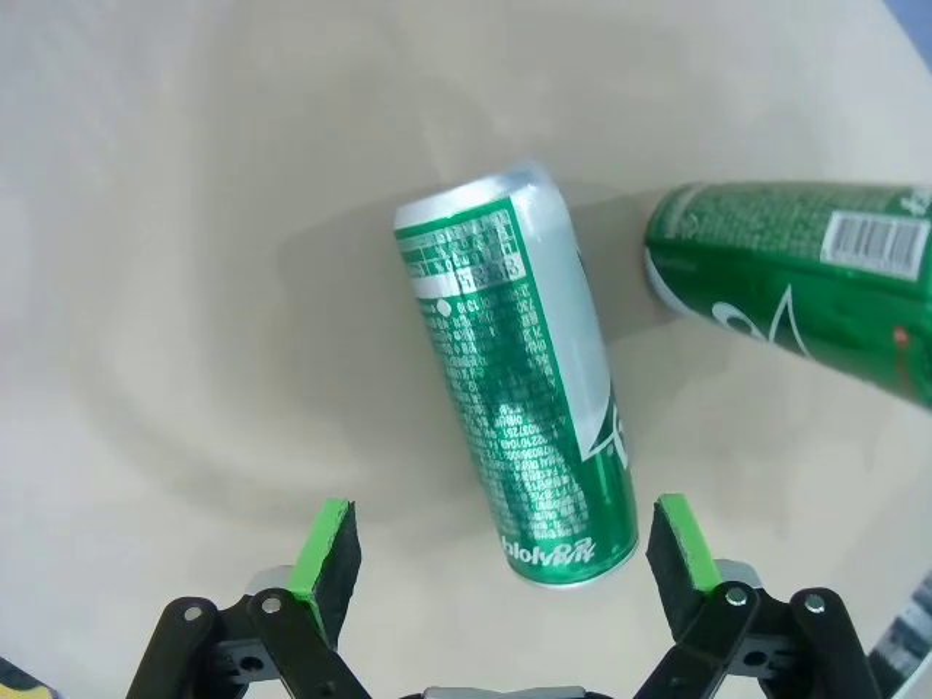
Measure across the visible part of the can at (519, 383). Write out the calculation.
Real size: about 4.7 cm
Edge pixels: (456, 405), (604, 356)
Size in the image = sqrt((604 - 456)^2 + (405 - 356)^2) = 156 px
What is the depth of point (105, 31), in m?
0.13
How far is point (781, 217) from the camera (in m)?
0.12
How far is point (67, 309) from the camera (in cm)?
15.8
